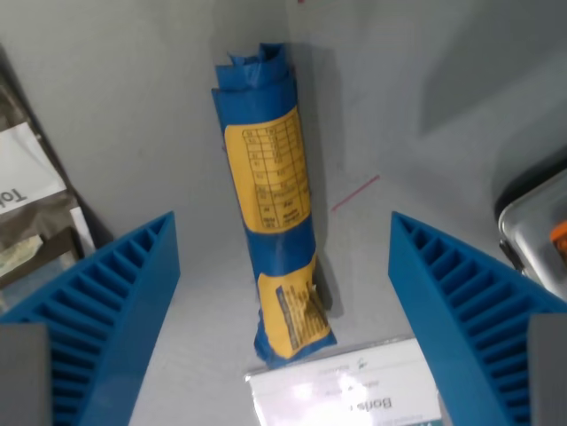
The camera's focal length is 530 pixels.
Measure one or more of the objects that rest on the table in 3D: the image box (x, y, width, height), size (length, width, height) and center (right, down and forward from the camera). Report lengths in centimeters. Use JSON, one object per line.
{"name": "blue rolled snack wrapper", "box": [213, 44, 123, 323], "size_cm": [14.7, 3.7, 3.3], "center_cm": [-0.4, 0.2, 24.9]}

